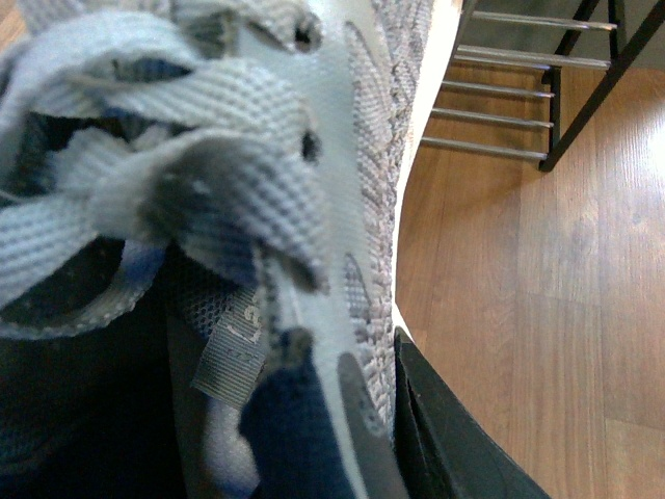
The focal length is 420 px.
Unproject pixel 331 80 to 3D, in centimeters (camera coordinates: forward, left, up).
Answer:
(6.7, 0.0, 2.8)

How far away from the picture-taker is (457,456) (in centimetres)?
6.2

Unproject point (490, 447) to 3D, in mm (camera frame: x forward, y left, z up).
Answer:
(65, -25, -30)

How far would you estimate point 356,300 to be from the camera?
0.068 m

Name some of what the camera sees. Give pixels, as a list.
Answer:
- floor [540,313]

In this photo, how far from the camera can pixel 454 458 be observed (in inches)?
2.45

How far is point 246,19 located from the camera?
6.0 cm

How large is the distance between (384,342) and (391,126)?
43mm

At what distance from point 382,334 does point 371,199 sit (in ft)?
0.082

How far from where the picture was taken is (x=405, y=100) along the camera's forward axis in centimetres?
9.3

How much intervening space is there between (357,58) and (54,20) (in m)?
0.047

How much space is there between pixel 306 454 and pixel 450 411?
0.028 metres

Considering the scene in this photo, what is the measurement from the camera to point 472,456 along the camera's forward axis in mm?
63

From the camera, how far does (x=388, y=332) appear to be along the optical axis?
0.267ft

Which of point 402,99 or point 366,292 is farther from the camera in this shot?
point 402,99

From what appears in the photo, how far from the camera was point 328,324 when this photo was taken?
0.199 feet

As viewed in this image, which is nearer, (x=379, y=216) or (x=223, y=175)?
(x=223, y=175)
